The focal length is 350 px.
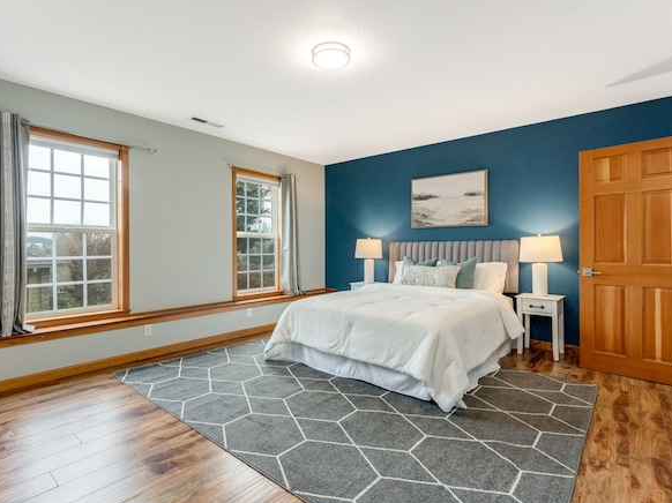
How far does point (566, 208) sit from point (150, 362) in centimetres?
474

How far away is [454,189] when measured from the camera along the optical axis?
4.75 m

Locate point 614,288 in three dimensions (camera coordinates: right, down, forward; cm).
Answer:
(248, 34, 321)

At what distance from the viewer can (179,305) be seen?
164 inches

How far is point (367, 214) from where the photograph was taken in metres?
5.66

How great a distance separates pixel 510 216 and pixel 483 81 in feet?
6.10

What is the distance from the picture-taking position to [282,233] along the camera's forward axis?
5384mm

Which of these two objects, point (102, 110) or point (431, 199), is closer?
point (102, 110)

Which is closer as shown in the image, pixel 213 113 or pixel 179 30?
pixel 179 30

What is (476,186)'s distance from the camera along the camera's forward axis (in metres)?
4.56

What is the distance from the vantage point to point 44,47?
248cm

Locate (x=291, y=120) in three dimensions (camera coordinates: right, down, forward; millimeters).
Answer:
(-501, -1461, 3950)

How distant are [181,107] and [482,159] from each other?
356cm

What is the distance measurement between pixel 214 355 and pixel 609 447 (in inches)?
132

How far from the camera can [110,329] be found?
3404mm

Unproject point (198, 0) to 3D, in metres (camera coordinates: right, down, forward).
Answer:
(-0.79, -1.44, 2.02)

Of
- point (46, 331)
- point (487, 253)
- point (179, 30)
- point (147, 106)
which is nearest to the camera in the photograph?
point (179, 30)

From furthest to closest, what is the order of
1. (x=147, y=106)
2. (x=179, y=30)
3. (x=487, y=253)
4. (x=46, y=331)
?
(x=487, y=253)
(x=147, y=106)
(x=46, y=331)
(x=179, y=30)

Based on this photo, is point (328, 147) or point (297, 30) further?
point (328, 147)

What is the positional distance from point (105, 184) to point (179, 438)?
111 inches

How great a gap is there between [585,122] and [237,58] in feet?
11.8

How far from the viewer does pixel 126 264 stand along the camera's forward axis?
12.1 feet

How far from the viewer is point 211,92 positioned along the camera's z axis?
3.24 meters
